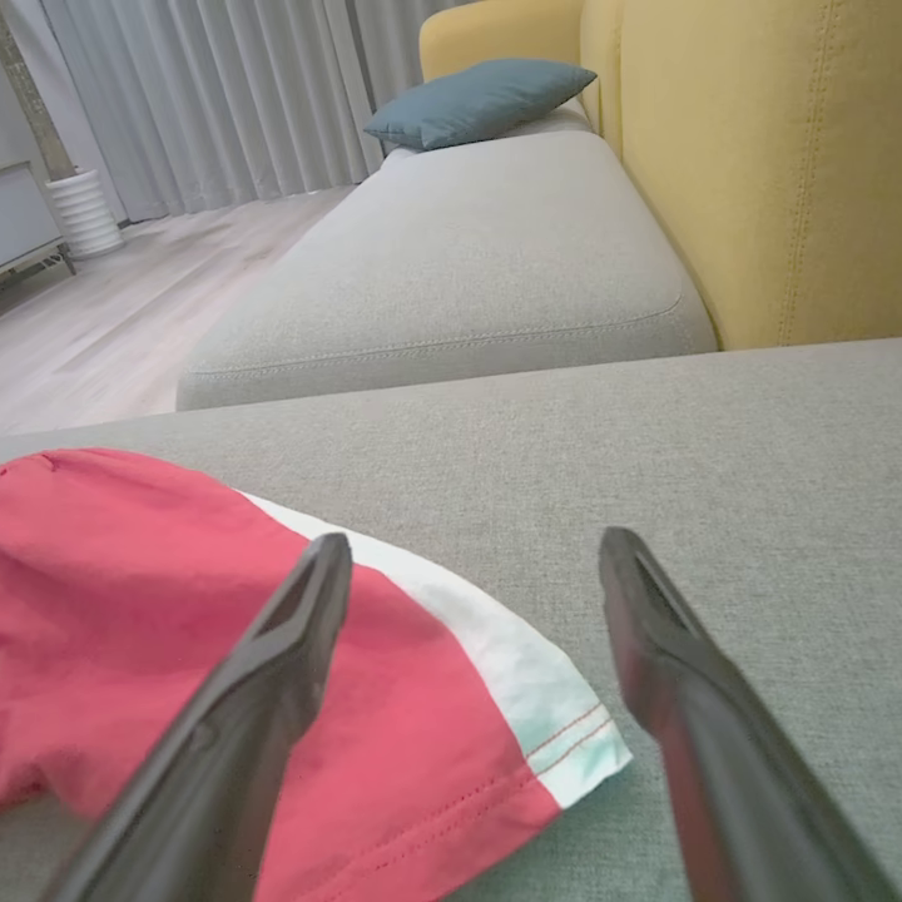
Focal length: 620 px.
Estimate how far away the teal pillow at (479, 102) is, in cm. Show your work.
True size ≈ 51.7 cm
Opposite edges: (381, 138), (578, 67)
Apparent size = √((578 − 381)² + (138 − 67)²) = 209 px
Distance from the camera = focal length × true size ÷ apparent size = 620 × 51.7 ÷ 209 = 153.4 cm
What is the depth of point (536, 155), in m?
1.12
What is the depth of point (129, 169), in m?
3.56
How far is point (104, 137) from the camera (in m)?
3.45
